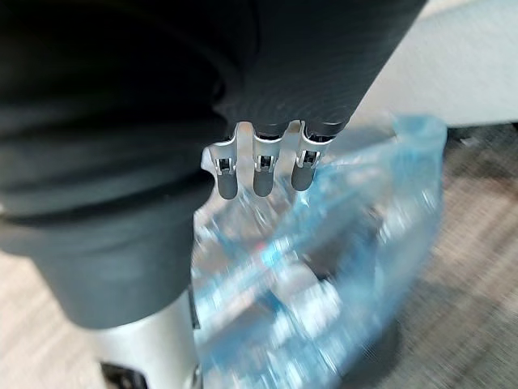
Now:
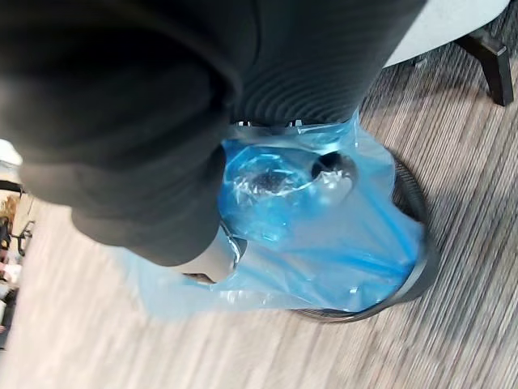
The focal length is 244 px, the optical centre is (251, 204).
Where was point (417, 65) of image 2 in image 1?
[463, 141]
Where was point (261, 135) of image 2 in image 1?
moved
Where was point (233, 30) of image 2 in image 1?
on the gripper
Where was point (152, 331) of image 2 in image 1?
hidden
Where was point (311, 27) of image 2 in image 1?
on the gripper
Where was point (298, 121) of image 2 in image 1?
on the gripper
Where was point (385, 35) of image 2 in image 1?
on the gripper
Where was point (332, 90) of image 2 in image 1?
on the gripper
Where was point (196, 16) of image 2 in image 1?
on the gripper
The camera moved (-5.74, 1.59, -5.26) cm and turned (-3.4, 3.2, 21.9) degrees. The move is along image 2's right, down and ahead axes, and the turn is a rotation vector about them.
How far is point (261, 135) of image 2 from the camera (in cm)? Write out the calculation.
Match in image 1: it moved, so can't triangulate
Depth ~ 9.4 cm
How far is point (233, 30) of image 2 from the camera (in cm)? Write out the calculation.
Match in image 1: it moves with the camera, so can't triangulate
Depth ~ 4.5 cm
